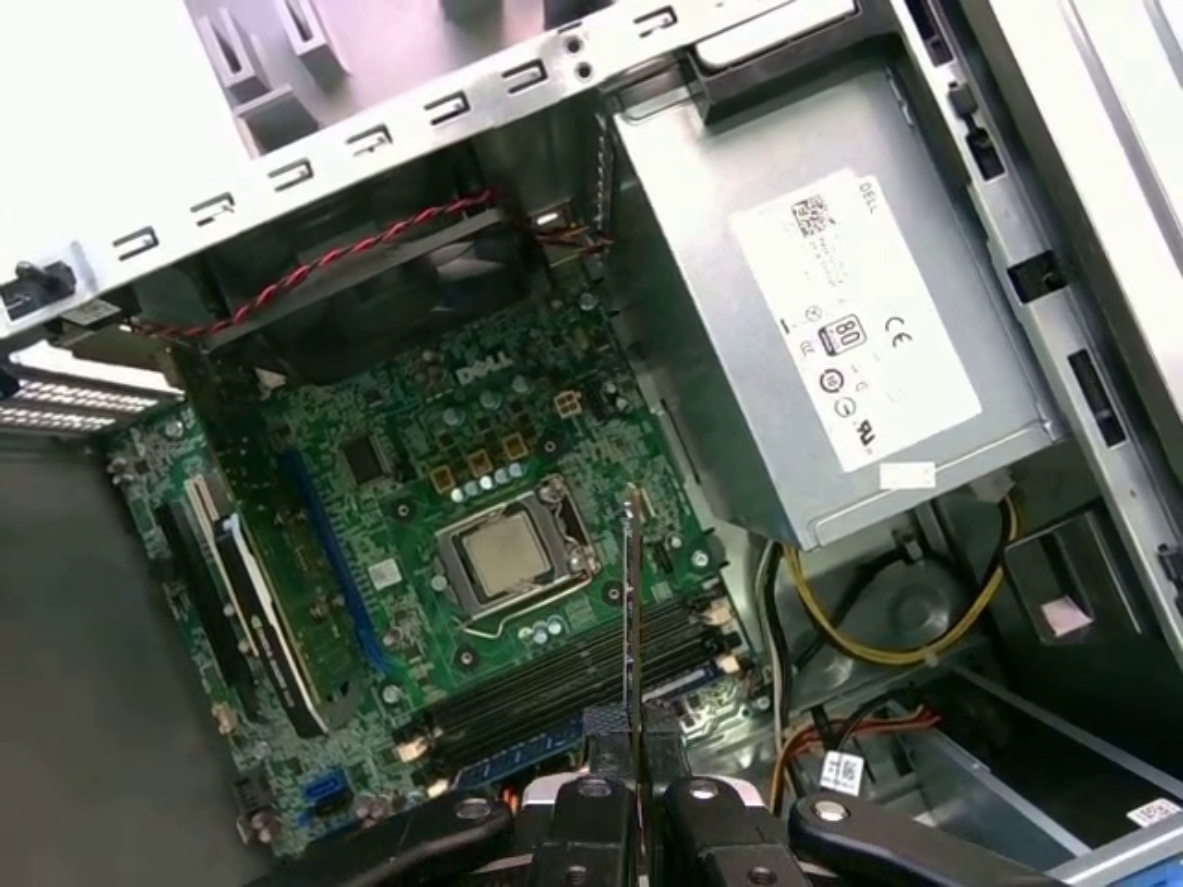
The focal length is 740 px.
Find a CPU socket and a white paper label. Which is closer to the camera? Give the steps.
CPU socket: pixel (520, 553), depth ≈ 33.7 cm
White paper label: pixel (832, 263), depth ≈ 20.4 cm
Depths: 20.4 < 33.7
Answer: white paper label
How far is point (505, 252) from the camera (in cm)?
24.3
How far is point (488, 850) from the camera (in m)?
0.101
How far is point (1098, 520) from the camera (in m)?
0.200
